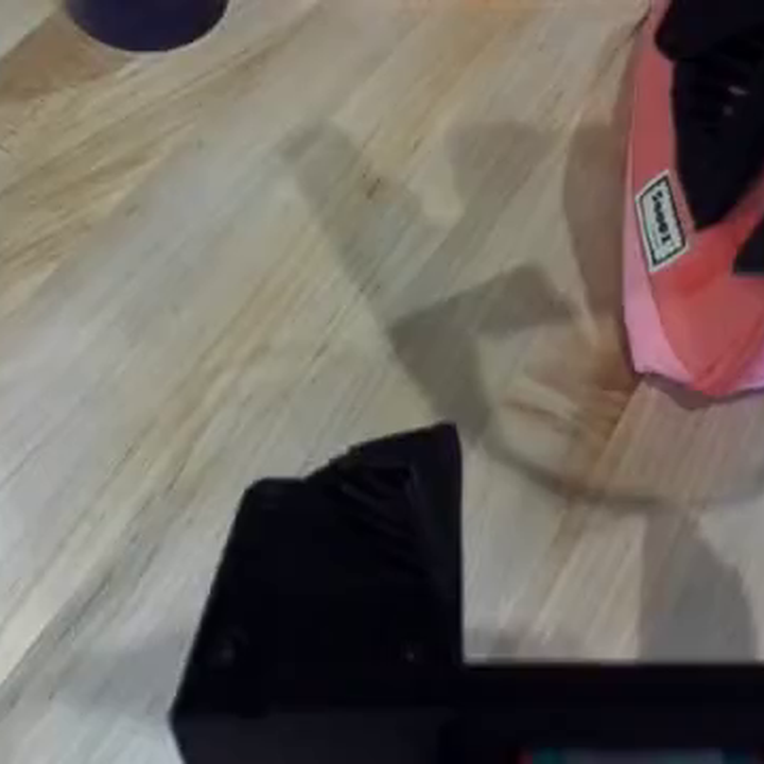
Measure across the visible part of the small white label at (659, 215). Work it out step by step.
Actual size ≈ 3.6 cm
Endpoints: (653, 181), (669, 264)
Size in the image = sqrt((669 - 653)^2 + (264 - 181)^2) = 85 px
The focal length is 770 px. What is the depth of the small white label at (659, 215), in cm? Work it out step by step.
Depth = focal length * actual size / size in the image = 770 * 3.6 / 85 = 32.6 cm
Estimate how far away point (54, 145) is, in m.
0.336
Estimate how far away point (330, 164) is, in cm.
35.0
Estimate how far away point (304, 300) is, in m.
0.324
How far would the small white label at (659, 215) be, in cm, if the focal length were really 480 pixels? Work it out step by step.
Depth = focal length * actual size / size in the image = 480 * 3.6 / 85 = 20.3 cm
